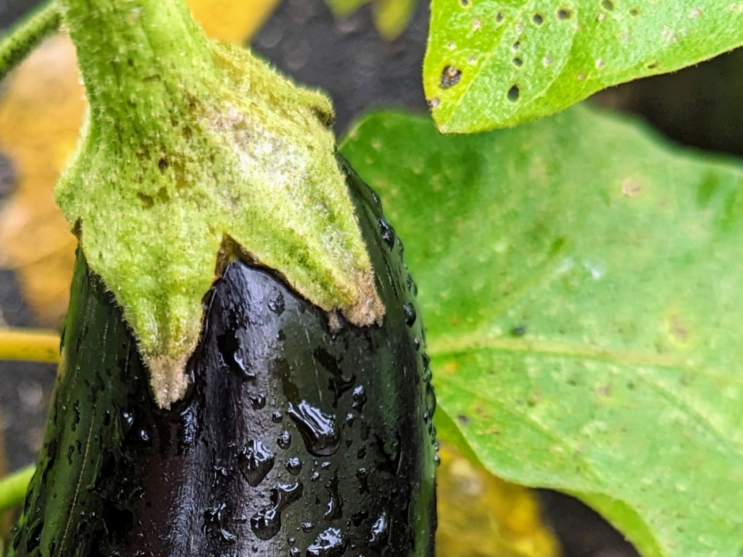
The green calyx @ (216,207) sits 31.1 centimeters from the camera.
The width of the green calyx @ (216,207) is 3.8 centimeters.
